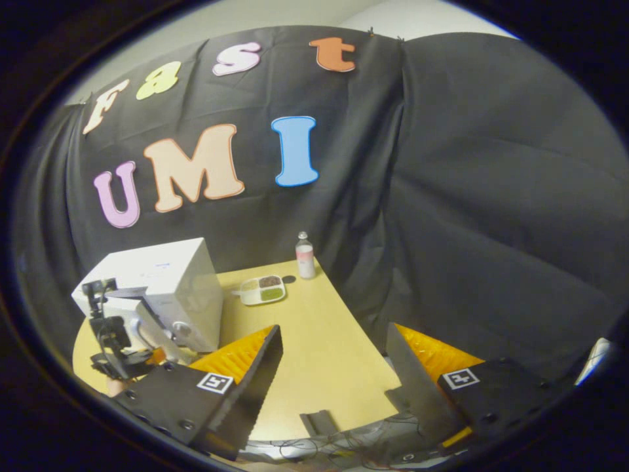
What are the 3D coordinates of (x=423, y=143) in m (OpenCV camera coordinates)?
(0.399, -0.398, 0.634)

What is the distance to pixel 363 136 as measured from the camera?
0.728 metres

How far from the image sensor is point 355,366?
392 millimetres

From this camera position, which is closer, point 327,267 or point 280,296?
point 280,296

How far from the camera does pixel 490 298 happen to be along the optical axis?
44.3 cm

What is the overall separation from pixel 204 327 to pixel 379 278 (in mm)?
813

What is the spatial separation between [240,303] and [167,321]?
313 mm

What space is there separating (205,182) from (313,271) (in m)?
0.554

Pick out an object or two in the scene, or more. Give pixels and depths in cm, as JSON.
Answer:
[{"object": "small bottle", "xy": [304, 255], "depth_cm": 72.3}, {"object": "microwave oven", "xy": [164, 282], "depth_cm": 36.8}]

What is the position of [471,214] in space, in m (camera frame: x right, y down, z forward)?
(0.474, -0.081, 0.501)

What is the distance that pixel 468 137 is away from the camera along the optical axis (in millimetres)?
451

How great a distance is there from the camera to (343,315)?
56.5 centimetres

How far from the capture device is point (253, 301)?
65.7 centimetres

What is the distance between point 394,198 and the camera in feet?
2.740

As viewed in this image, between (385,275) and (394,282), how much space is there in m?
0.059

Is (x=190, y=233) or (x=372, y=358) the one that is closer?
(x=372, y=358)

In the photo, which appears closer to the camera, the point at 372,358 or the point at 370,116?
the point at 372,358

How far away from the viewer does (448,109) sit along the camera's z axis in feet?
1.600
